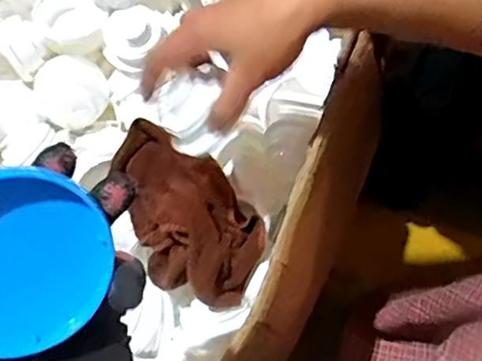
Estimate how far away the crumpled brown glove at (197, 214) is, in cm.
50.5
